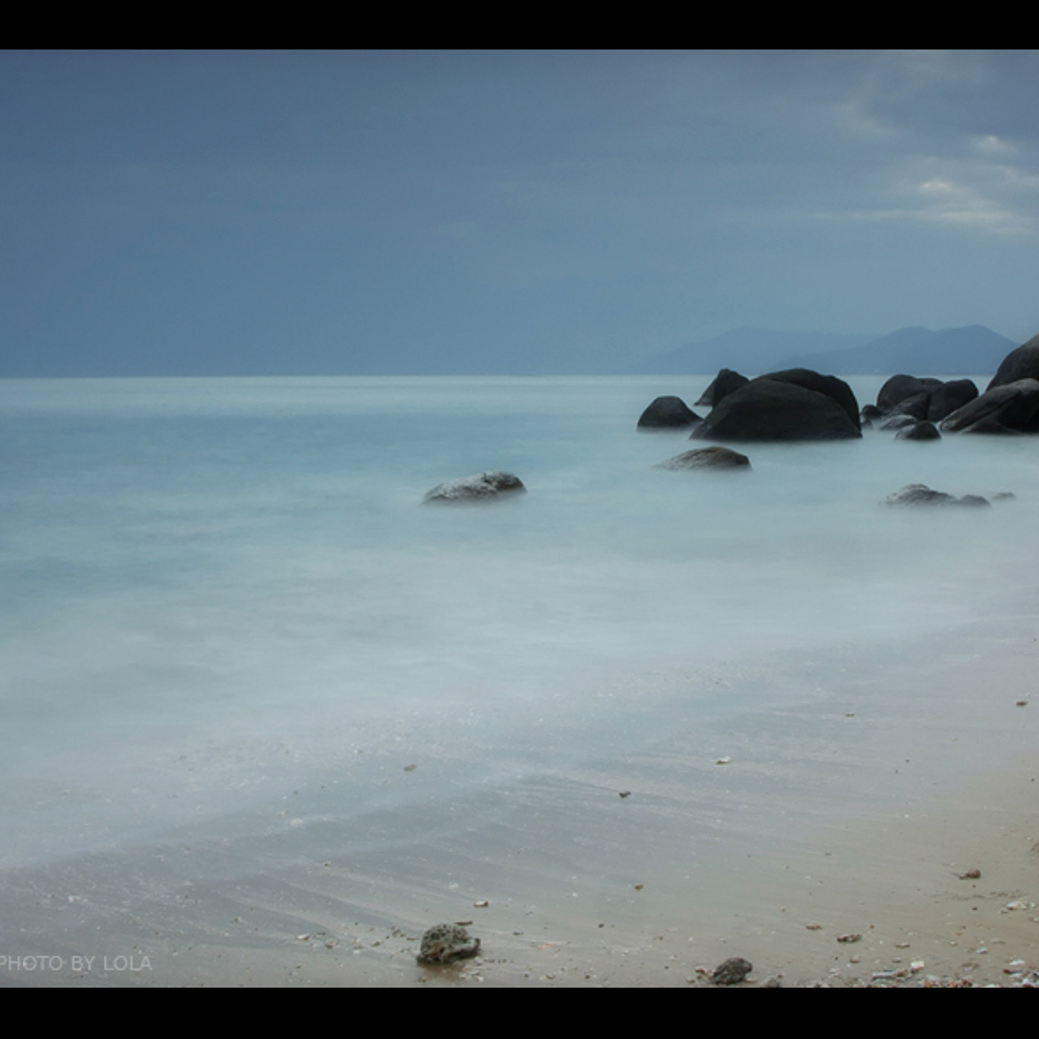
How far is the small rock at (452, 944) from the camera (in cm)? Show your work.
Edges: (419, 944), (480, 944)
Actual size ≈ 14.1 cm
Size in pixels = 480 − 419 = 61 px
Focal length ≈ 1050 px
Depth = focal length × actual size ÷ size in pixels = 1050 × 14.1 ÷ 61 = 242.7 cm
